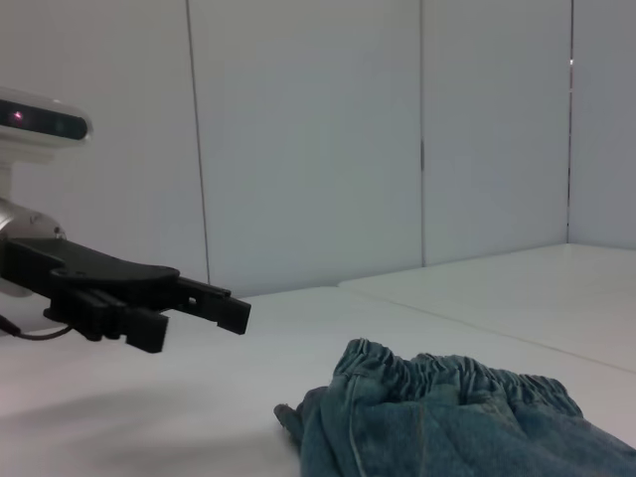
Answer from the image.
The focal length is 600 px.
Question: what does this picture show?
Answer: it shows a robot arm with a black gripper near a crumpled piece of blue denim-like clothing on a white tabletop.

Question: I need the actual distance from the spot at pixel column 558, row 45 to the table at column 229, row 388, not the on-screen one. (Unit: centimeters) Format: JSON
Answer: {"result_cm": 95.5}

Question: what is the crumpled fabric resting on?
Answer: the crumpled fabric is resting on a white surface.

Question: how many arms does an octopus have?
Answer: an octopus has eight arms.

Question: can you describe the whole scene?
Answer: a robot arm with a black two-fingered gripper reaches in from the left over a white surface. a bunched-up blue denim garment with a gathered, elastic-looking edge lies at the lower right. plain pale panels stand behind everything.

